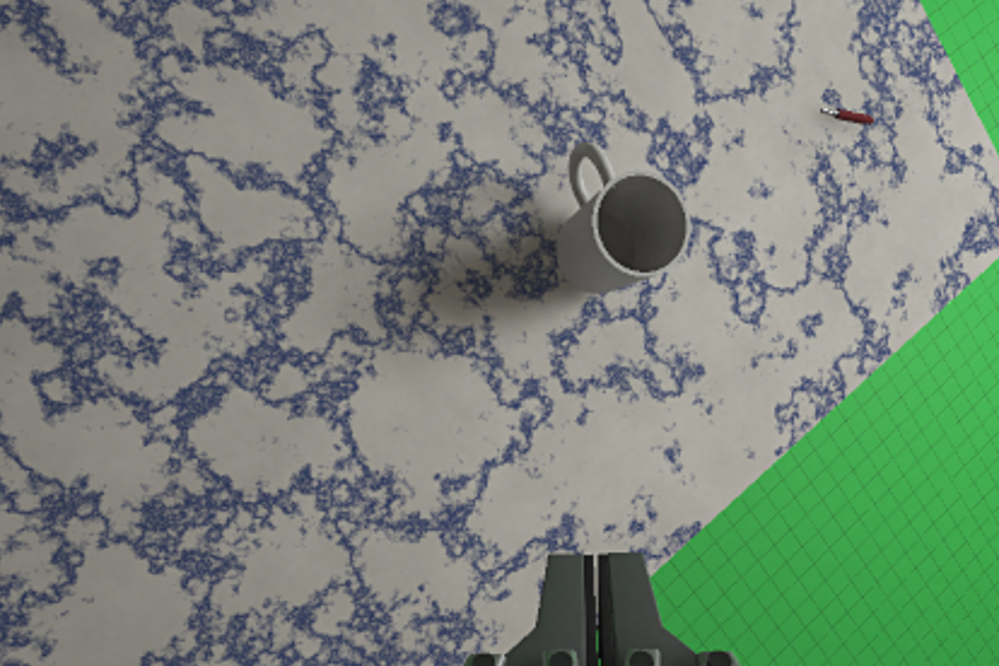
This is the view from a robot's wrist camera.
From the camera, how far is the mug seen at (626,228)? Around 18.9 inches.
Right or left: which way to slide the gripper toward the mug seen at (626,228)? Right.
What left-right shift would put the TCP in line with point (618,341)? 1.3 inches right.
In this image, how far are the gripper's fingertips from point (539,505)? Around 13.1 inches.
